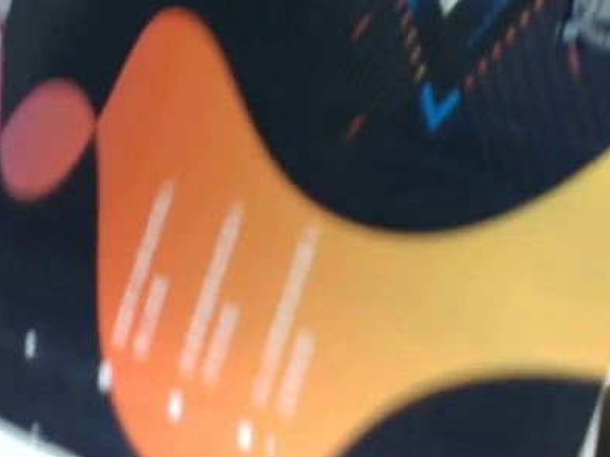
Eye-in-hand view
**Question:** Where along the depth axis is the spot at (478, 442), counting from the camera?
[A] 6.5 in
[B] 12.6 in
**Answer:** A

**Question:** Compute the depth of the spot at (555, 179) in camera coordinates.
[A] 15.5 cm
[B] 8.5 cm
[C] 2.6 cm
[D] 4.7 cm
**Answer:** A

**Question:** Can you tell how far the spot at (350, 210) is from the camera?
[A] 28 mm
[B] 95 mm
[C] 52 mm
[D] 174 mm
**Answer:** D

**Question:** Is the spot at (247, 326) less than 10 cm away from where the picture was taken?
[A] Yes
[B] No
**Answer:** B

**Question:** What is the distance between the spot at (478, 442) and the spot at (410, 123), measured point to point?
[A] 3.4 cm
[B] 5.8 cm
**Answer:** B

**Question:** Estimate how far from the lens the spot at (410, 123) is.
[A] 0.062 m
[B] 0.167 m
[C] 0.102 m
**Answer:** B

